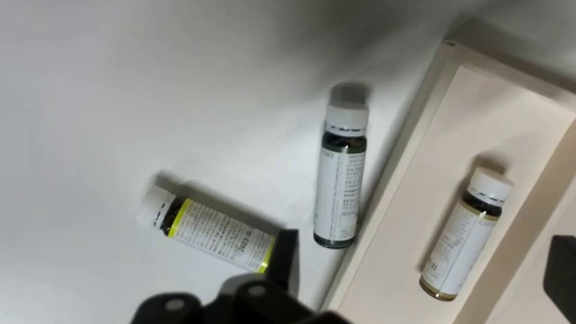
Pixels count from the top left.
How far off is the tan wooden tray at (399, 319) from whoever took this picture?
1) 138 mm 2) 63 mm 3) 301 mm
3
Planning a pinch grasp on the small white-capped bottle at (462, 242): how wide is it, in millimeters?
24 mm
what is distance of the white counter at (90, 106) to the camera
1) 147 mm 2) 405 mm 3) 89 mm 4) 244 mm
4
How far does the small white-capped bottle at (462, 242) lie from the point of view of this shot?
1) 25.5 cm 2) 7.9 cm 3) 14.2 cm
1
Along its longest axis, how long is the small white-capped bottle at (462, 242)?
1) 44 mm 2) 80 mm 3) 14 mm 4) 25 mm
2
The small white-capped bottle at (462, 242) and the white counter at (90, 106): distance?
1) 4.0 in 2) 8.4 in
2
